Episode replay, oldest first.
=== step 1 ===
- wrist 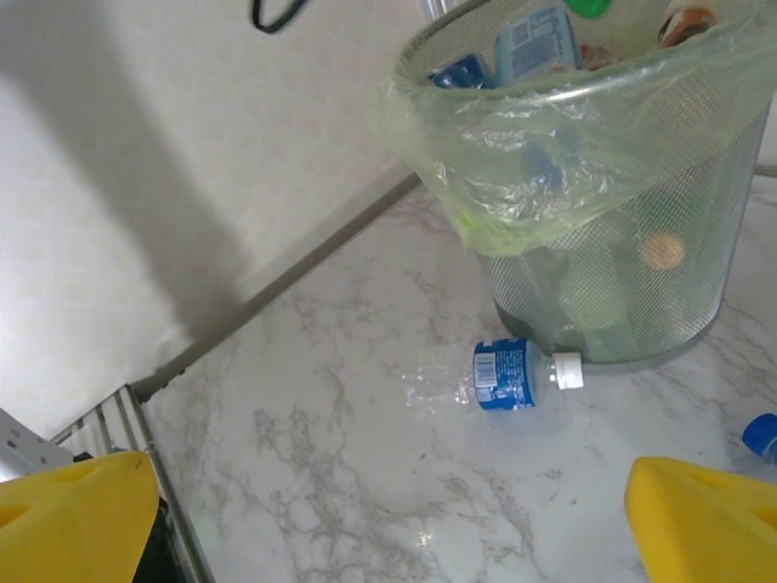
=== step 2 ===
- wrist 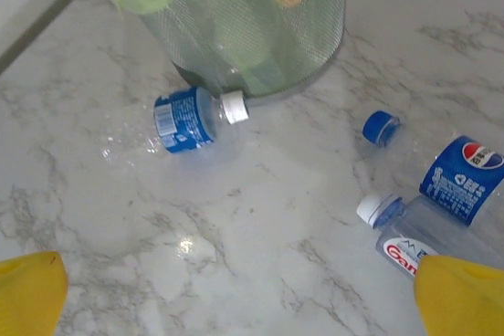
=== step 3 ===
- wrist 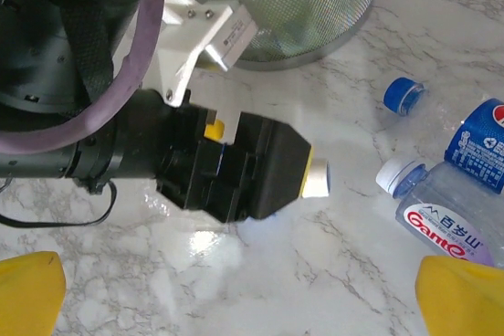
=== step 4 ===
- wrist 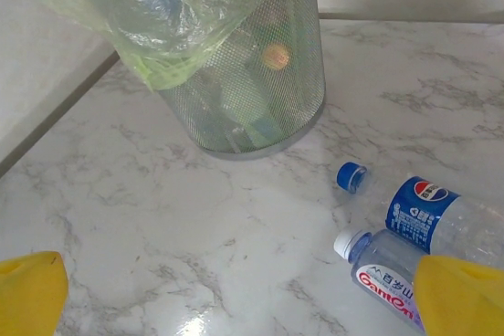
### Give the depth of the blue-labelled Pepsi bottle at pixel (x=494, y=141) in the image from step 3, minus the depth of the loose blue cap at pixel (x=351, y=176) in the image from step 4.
-13.8 centimeters.

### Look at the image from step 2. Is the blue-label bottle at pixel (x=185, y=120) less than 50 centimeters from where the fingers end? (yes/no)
Yes.

